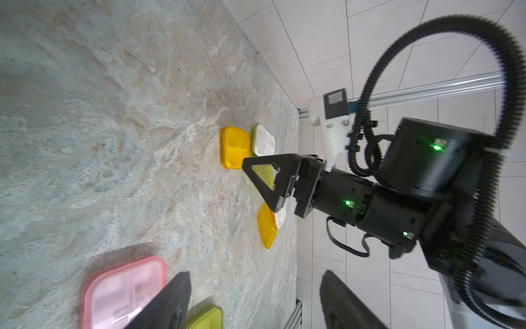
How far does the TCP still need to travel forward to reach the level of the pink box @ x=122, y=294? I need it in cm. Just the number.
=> 5
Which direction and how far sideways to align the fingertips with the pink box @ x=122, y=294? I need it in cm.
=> 13 to the left
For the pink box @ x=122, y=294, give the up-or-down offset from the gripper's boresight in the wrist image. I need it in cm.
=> 9 down
